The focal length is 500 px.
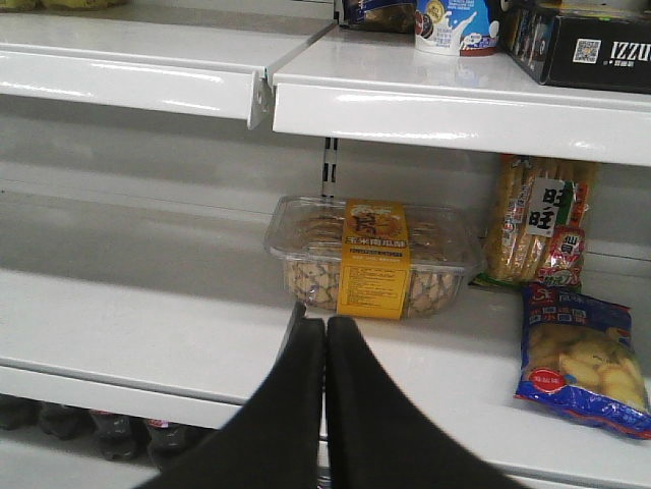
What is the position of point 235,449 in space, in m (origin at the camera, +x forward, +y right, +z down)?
(0.066, -0.012, 0.029)

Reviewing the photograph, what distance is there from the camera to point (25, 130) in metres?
0.782

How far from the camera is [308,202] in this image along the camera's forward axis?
0.652 metres

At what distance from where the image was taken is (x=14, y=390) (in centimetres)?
49.9

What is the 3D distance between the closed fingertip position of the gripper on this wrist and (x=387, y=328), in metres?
0.465

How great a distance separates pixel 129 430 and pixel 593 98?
0.717m

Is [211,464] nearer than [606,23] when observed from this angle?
Yes

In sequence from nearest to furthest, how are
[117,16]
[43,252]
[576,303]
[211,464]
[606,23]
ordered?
[211,464], [606,23], [117,16], [576,303], [43,252]

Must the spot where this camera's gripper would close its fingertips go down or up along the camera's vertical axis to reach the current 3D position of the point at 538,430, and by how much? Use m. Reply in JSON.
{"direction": "down", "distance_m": 0.151}

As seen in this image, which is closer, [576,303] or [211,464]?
[211,464]

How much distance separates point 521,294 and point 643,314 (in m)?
0.146

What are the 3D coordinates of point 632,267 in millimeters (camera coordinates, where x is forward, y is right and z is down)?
(709, 429, 54)

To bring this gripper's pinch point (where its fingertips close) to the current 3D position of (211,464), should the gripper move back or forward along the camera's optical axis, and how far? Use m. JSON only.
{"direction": "back", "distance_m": 0.058}

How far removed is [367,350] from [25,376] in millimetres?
510

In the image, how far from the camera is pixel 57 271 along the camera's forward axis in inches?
25.26

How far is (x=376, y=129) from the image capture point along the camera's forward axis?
0.296 metres

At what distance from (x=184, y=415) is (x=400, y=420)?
0.453 meters

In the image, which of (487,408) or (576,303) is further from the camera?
(576,303)

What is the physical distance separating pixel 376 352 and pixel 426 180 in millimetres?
279

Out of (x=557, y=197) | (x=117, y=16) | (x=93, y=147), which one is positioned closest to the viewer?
(x=117, y=16)

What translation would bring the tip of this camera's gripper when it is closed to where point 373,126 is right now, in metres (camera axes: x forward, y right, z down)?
(0.175, 0.028, -0.091)

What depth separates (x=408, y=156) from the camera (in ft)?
2.286

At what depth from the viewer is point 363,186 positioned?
2.392 feet

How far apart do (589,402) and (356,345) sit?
1.412 feet

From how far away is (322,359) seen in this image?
0.095 m

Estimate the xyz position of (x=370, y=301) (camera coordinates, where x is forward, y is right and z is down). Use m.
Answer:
(0.561, 0.050, 0.081)

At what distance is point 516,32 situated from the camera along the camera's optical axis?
399 millimetres
